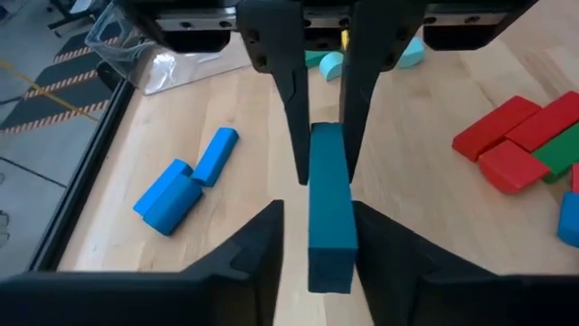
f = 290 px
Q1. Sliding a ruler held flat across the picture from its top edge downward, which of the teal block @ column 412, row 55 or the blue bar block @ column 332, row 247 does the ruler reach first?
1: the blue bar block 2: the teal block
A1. 2

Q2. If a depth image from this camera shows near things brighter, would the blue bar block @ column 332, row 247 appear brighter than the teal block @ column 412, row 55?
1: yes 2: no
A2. 1

